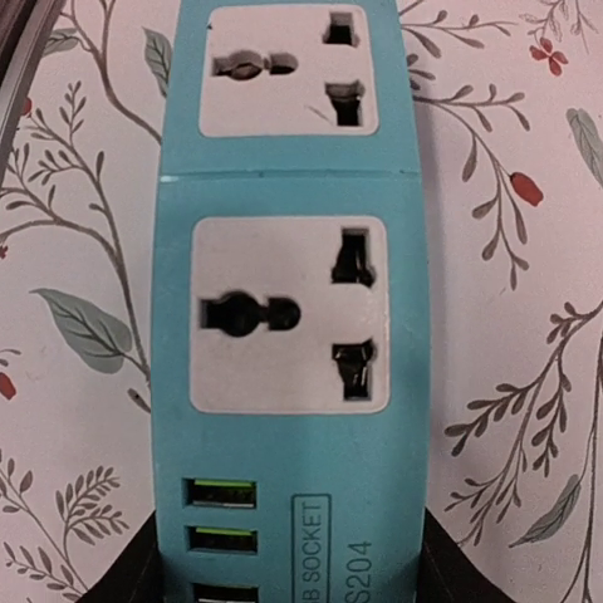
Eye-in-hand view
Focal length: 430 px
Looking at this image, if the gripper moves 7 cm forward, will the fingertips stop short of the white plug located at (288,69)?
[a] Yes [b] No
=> b
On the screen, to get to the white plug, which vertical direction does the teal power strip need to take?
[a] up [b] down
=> a
